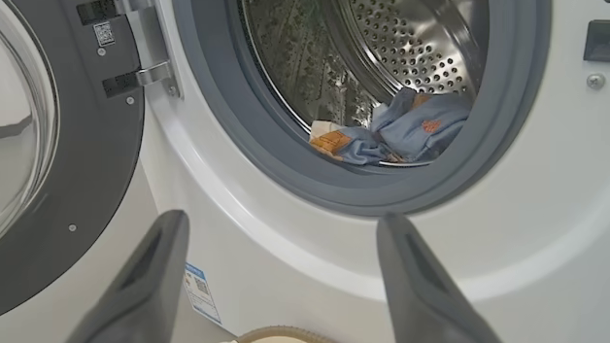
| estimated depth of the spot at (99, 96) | 45cm |
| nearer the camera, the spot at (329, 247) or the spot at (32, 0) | the spot at (32, 0) |
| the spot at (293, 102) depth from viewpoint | 53cm |
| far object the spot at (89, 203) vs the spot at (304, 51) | the spot at (304, 51) |
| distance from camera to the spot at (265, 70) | 52cm |
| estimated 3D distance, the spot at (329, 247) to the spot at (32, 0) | 35cm |
